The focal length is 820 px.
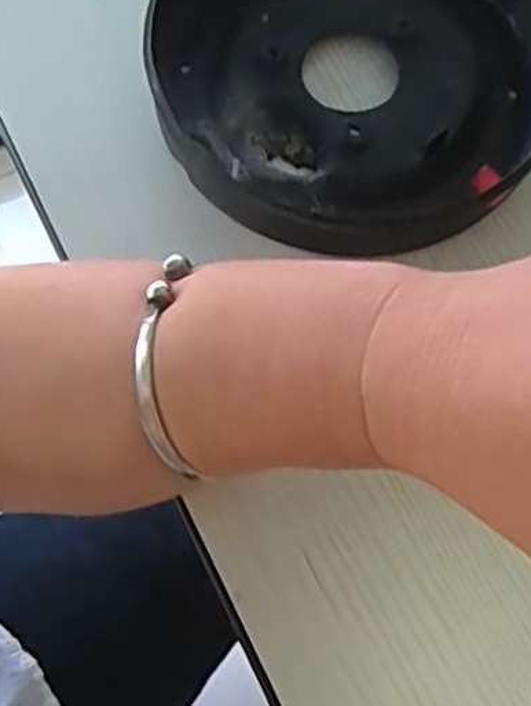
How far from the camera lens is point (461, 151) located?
0.313m

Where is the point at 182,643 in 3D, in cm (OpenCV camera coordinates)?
(-5.4, 18.8, 53.9)

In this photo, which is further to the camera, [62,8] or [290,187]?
[62,8]

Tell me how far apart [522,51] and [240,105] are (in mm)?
116

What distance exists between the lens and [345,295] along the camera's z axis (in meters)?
0.199

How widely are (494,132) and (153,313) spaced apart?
0.563 feet

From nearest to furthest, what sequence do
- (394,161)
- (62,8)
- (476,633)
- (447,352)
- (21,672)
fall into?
(447,352)
(476,633)
(394,161)
(21,672)
(62,8)

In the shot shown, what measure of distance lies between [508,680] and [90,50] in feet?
3.276

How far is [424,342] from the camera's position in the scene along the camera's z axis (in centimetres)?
17.9

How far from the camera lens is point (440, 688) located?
266 mm

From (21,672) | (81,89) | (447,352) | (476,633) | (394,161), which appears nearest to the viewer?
(447,352)

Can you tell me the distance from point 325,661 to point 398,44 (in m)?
0.232

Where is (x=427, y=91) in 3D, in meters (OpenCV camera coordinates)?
(0.063, -0.102, 0.320)

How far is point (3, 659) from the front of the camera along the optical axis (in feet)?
1.485

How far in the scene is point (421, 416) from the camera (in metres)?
0.174

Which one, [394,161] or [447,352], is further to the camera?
[394,161]

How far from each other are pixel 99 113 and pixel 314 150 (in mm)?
949

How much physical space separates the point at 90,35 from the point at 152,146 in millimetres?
259

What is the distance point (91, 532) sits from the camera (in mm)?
500

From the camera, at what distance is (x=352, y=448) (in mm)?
192

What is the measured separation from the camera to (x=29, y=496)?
256 mm

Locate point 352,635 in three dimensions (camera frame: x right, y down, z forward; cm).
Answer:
(2.8, 9.1, 27.0)

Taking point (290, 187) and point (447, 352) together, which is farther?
point (290, 187)
